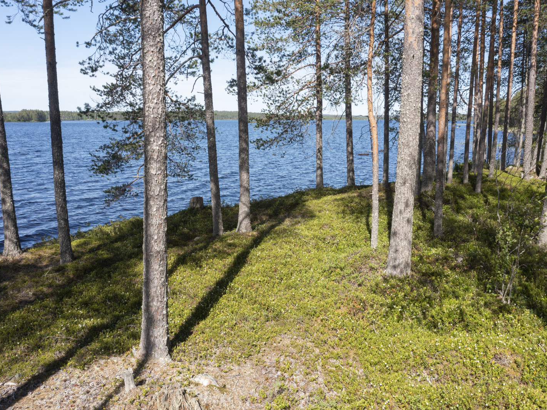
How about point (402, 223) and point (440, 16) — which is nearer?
point (402, 223)

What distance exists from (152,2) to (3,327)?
8164mm

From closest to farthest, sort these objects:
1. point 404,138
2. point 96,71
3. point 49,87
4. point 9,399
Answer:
point 9,399
point 404,138
point 49,87
point 96,71

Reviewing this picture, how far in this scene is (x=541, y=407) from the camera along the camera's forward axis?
4.96 meters

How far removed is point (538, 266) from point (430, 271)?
10.2 ft

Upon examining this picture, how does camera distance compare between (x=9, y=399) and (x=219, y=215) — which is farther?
(x=219, y=215)

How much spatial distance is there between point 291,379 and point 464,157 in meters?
17.1

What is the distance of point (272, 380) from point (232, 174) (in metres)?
34.2

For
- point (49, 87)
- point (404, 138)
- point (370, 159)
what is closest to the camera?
point (404, 138)

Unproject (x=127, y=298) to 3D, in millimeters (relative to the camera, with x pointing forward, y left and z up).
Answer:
(9124, 4171, -2692)

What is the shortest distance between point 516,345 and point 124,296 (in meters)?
9.81

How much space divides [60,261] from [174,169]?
6170mm

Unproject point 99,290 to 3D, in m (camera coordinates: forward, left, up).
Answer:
(9.53, 5.18, -2.55)

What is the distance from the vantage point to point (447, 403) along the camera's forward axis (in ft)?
17.1

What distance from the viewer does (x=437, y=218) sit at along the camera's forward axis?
1127 centimetres

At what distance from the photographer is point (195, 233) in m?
14.1

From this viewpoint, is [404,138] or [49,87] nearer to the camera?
[404,138]

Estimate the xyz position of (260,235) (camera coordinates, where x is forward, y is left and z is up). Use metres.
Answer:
(13.30, 0.52, -1.29)

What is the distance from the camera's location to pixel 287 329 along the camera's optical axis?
295 inches

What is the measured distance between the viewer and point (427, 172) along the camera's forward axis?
1553cm

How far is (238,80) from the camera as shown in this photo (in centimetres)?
1259

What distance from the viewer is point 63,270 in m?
10.9

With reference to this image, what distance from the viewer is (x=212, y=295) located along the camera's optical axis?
9067 millimetres
